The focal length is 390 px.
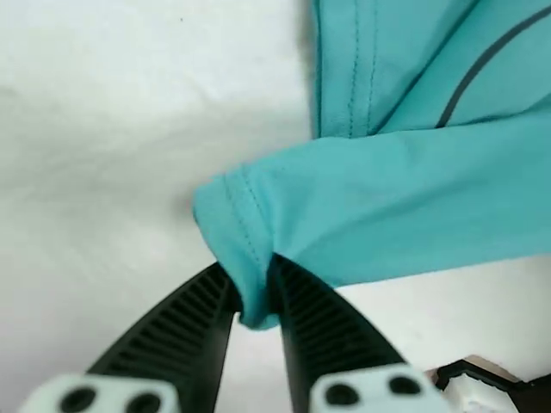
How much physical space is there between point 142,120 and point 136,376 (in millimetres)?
90

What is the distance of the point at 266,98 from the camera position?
0.455ft

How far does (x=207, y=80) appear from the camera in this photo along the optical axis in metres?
0.13

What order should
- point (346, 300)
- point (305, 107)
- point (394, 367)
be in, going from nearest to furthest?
point (394, 367)
point (346, 300)
point (305, 107)

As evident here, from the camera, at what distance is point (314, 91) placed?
139mm

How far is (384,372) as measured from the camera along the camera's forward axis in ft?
0.25

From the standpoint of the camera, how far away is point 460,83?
129 millimetres

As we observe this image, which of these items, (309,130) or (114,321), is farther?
(114,321)

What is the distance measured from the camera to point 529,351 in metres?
0.23

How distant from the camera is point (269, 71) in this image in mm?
134

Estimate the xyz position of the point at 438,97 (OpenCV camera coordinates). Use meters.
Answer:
(0.055, -0.037, 0.132)

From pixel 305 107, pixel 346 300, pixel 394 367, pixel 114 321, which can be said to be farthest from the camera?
pixel 114 321

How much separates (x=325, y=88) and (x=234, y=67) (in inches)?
1.24

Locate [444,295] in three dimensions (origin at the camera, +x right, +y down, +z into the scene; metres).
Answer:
(0.087, 0.046, 0.202)

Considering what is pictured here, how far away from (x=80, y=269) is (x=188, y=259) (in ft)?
0.15

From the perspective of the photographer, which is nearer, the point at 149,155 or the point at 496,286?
the point at 149,155

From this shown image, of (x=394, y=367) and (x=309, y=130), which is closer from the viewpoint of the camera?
(x=394, y=367)

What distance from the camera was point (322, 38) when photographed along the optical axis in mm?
126

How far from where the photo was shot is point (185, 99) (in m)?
0.14

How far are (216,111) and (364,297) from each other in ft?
0.39

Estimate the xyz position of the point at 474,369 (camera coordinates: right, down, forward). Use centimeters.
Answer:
(12.2, 10.0, 23.9)

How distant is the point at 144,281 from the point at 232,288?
3.06 inches

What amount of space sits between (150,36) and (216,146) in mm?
42
